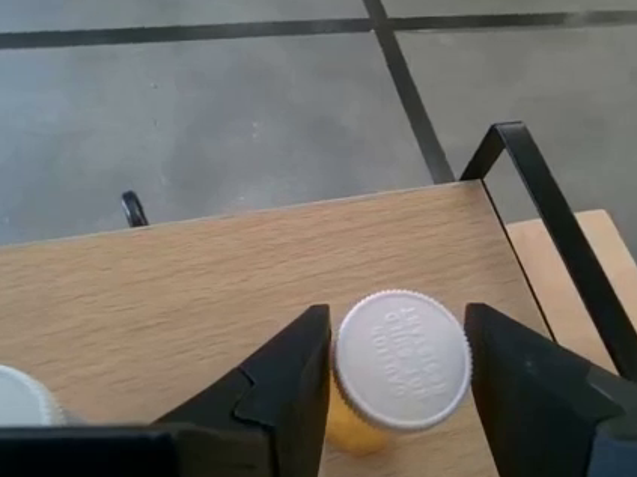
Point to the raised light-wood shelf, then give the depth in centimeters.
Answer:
(169, 292), 15.5 centimeters

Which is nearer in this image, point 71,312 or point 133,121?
point 71,312

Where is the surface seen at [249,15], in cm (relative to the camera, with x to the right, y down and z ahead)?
(-24.4, -79.5, 175.7)

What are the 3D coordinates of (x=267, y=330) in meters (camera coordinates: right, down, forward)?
(-0.015, 0.028, 0.152)

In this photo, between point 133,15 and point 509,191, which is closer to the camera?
point 509,191

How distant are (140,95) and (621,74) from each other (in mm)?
1726

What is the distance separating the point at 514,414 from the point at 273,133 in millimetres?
1465

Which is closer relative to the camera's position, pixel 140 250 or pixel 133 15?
pixel 140 250

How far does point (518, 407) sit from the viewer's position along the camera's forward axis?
3.02 inches

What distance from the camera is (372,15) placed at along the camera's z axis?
6.037 feet

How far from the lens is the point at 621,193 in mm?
1468

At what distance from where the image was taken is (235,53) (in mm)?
1653

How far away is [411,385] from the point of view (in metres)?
0.09

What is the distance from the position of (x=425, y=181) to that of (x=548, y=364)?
4.666ft

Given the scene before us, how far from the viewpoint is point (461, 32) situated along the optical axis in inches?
70.93

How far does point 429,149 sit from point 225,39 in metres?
0.79

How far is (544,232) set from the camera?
0.36 meters

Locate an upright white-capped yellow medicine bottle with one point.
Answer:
[396,363]

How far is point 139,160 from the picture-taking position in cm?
139.8
